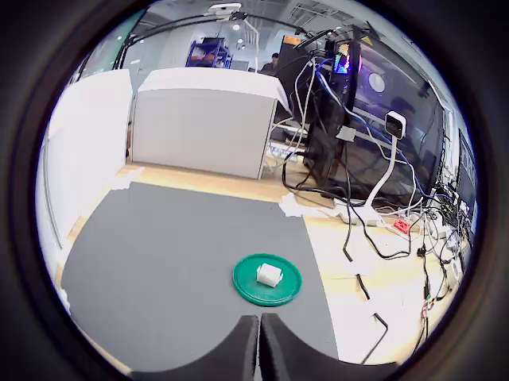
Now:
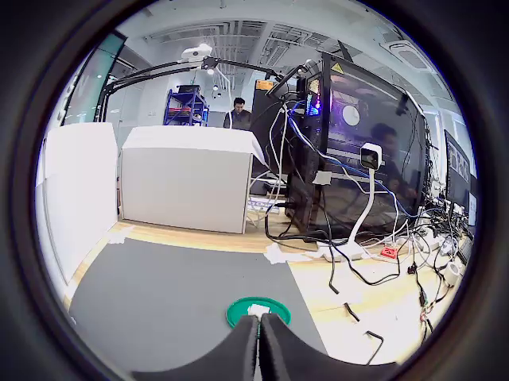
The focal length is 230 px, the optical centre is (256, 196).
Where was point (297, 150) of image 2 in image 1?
[321, 103]
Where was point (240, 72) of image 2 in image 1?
[266, 30]
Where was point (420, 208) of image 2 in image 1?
[433, 190]
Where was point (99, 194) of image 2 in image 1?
[108, 139]
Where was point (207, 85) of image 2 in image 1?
[231, 38]
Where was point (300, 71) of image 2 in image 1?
[330, 33]
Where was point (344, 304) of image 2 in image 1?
[357, 275]
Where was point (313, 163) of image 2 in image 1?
[338, 117]
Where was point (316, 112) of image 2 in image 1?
[344, 71]
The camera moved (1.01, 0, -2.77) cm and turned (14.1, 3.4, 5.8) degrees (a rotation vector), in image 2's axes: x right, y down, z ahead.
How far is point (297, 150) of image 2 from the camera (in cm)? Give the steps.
Same point in image 1: (321, 103)
Lens distortion: too large to triangulate
Estimated depth ≈ 59.9 cm
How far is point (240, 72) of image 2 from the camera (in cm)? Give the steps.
Same point in image 1: (266, 30)
Lens distortion: too large to triangulate
Estimated depth ≈ 441.2 cm
